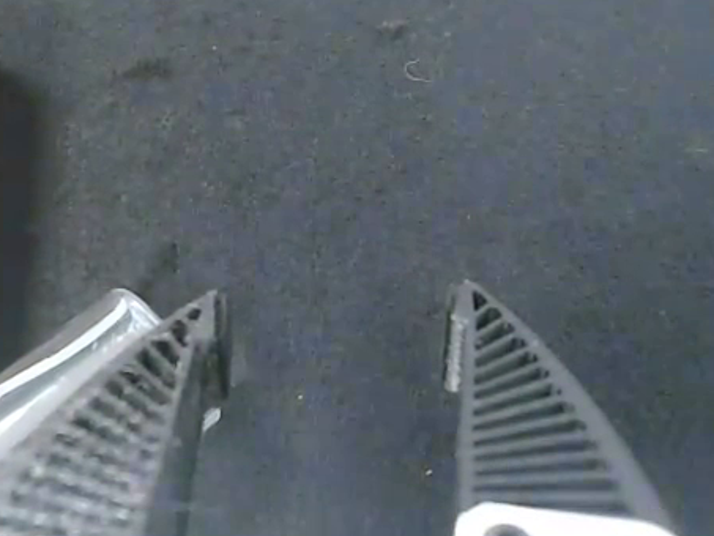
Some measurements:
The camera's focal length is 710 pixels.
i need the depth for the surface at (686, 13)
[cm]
26.8

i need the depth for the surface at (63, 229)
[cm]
21.1

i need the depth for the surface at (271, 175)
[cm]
22.6

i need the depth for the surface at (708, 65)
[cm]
25.8

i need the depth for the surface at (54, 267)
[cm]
20.5

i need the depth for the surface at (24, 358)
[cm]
18.8

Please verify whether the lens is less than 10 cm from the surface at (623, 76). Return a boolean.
false

